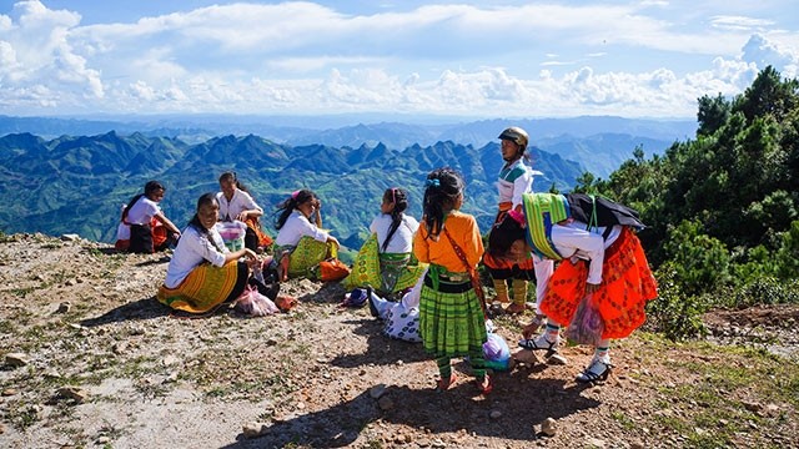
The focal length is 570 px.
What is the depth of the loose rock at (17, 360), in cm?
641.0
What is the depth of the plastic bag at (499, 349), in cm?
563.7
